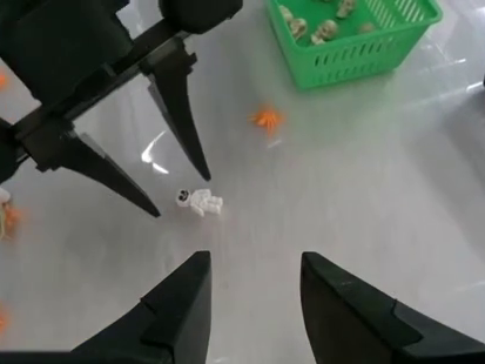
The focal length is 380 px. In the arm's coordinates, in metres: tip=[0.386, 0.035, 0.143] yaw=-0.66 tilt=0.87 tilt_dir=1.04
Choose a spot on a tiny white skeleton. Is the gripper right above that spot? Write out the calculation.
Tiny white skeleton: at (199, 201)
Where the gripper would land: (278, 353)
Gap right in the image ≈ -0.051 m
Gap up in the image ≈ 0.102 m
Image right, in the arm's axes = (cos(yaw), sin(yaw)) = (cos(-0.66), sin(-0.66)) = (0.790, -0.613)
Image up, in the arm's axes = (-sin(yaw), cos(yaw)) = (0.613, 0.790)
Move = gap right × image right + gap up × image up = -0.051 × (0.790, -0.613) + 0.102 × (0.613, 0.790) = (0.022, 0.112) m
Goal = tip + move = (0.386, 0.035) + (0.022, 0.112) = (0.408, 0.147) m
Length of the move = √(0.022² + 0.112²) = 0.114 m
Lined up (within 0.02 m)? 0.114 ≥ 0.02, so no
